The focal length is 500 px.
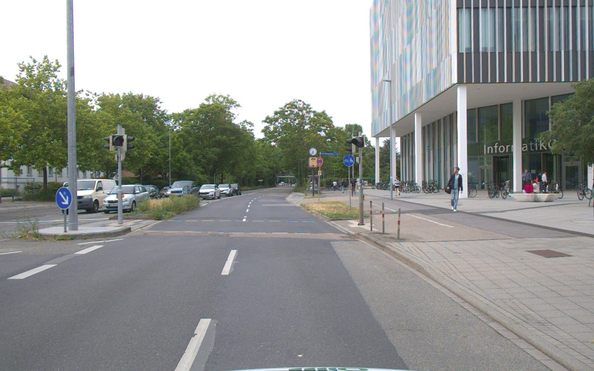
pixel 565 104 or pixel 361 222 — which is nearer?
pixel 361 222

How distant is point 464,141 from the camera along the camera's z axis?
122ft

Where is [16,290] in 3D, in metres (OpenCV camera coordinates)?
(-4.20, 1.52, 7.34)

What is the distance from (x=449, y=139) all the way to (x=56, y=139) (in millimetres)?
39061

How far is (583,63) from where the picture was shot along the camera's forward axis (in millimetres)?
37005

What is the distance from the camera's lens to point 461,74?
37.0m

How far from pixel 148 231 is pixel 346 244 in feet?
23.1

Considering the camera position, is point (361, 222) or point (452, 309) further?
point (361, 222)

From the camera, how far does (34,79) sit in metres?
47.4

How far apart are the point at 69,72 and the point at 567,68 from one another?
35.0 m

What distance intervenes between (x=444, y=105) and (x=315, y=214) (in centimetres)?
2673

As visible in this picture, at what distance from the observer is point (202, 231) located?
16.3 metres

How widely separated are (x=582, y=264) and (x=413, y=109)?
43.1 meters

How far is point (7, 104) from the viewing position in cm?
4263

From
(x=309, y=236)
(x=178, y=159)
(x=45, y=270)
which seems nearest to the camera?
(x=45, y=270)

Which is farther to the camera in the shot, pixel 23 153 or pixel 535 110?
pixel 535 110

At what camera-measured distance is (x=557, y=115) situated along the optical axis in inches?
845

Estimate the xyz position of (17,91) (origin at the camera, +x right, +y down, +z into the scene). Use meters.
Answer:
(-25.56, -7.84, 44.86)

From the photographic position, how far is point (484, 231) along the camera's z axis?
1401 cm

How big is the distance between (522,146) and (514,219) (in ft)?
104

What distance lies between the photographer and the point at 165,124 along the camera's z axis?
250 ft

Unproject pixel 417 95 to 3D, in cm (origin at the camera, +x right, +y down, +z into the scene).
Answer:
(1117, -800, 4841)

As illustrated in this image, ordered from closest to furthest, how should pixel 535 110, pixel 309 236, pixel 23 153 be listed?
pixel 309 236 < pixel 23 153 < pixel 535 110
